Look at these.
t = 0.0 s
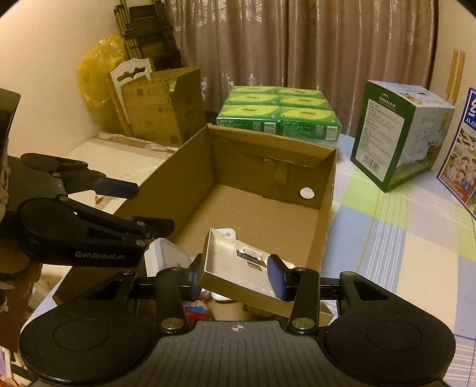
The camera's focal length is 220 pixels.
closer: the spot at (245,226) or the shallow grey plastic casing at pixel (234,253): the shallow grey plastic casing at pixel (234,253)
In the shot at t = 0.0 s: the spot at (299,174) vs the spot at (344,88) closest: the spot at (299,174)
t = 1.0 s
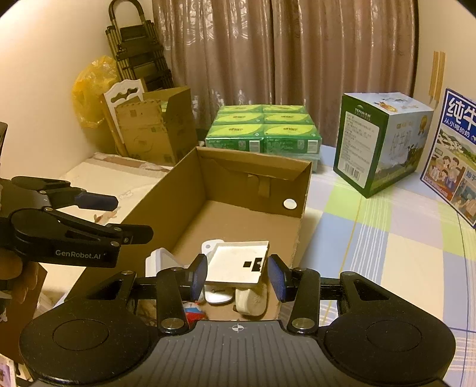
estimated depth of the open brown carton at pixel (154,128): 1.07 m
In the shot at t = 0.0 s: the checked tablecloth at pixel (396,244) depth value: 0.31 m
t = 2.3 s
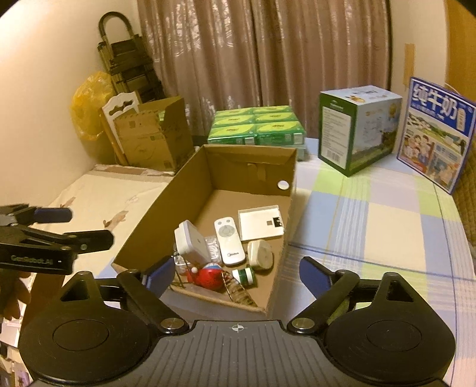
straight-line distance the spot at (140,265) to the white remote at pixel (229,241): 0.17 m
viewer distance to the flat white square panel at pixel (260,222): 0.46 m
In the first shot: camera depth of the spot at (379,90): 0.32 m
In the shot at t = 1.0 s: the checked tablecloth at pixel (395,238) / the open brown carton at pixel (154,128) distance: 1.14 m
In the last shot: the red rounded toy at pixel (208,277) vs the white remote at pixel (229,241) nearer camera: the red rounded toy
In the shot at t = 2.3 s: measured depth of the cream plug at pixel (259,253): 0.36 m
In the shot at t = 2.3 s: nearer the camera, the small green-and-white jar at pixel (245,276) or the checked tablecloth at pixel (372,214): the small green-and-white jar
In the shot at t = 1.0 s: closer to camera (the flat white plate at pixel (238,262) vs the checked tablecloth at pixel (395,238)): the flat white plate
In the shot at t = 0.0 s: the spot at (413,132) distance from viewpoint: 0.30 m
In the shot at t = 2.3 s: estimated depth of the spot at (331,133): 0.53 m
